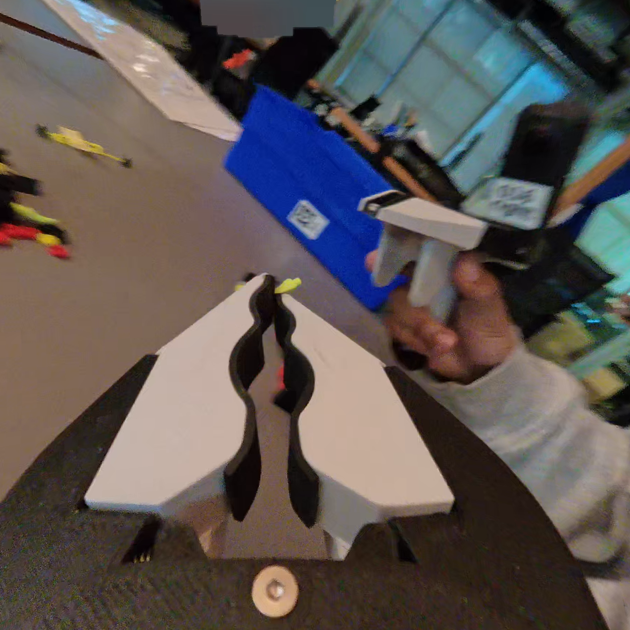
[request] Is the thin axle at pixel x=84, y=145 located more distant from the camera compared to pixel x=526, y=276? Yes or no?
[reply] No
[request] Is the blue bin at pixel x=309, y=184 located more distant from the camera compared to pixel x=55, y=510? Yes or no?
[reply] Yes
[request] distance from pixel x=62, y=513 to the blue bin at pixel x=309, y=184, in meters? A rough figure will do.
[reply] 0.44 m
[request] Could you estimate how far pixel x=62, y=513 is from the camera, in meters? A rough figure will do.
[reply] 0.06 m
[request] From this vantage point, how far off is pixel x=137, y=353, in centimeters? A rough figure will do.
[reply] 20 cm
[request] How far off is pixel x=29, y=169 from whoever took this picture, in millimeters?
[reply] 243 mm
